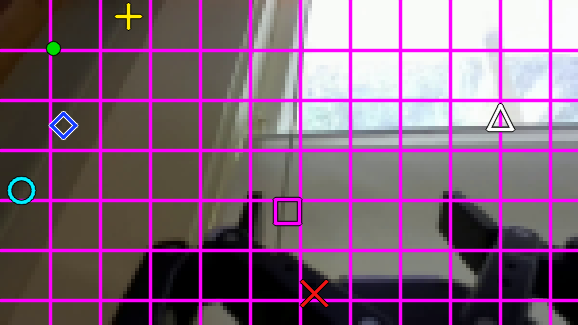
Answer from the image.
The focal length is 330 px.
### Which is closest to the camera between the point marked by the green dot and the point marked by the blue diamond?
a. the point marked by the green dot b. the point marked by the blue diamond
b.

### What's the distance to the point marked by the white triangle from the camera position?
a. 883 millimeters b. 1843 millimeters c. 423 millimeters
c.

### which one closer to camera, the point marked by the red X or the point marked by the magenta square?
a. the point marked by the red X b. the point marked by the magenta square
a.

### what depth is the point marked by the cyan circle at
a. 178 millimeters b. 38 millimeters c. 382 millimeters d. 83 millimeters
c.

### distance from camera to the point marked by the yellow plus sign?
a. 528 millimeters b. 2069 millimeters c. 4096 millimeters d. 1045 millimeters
a.

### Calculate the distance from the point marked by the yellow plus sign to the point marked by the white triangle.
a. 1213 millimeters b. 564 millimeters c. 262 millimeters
b.

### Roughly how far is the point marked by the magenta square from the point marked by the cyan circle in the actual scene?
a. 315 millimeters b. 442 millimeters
a.

